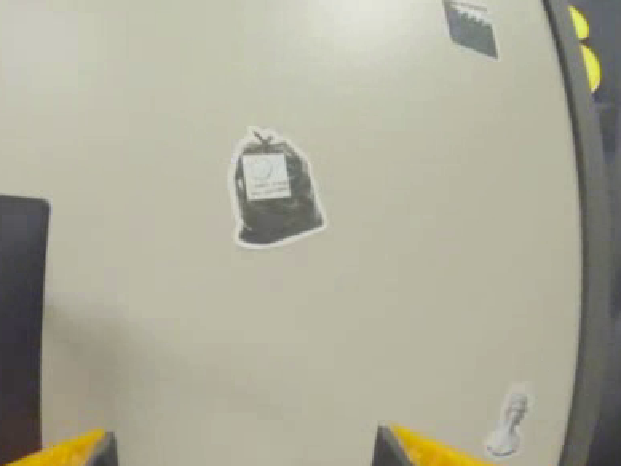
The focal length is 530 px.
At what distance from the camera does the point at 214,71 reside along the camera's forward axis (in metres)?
0.20

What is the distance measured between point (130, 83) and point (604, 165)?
1.022 feet

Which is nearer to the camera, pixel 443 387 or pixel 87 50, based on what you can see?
pixel 87 50

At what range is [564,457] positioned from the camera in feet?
0.97

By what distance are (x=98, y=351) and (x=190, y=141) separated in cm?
9.9

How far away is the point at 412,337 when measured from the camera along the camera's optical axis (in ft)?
0.79

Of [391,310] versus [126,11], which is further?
[391,310]

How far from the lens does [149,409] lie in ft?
0.57

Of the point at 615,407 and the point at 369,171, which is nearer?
the point at 369,171

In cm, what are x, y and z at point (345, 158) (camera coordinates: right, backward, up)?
(1.7, -23.1, 3.8)

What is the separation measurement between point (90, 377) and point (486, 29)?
12.53 inches

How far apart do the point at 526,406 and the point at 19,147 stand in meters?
0.31

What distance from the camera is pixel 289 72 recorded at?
222 mm

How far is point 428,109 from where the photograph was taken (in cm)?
26.1

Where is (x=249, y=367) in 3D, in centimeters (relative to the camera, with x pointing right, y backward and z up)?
(-2.3, -19.8, -6.2)

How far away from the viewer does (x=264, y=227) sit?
207 mm

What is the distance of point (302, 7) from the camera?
0.23 m

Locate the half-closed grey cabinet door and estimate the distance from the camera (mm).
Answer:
(248, 292), 201 mm
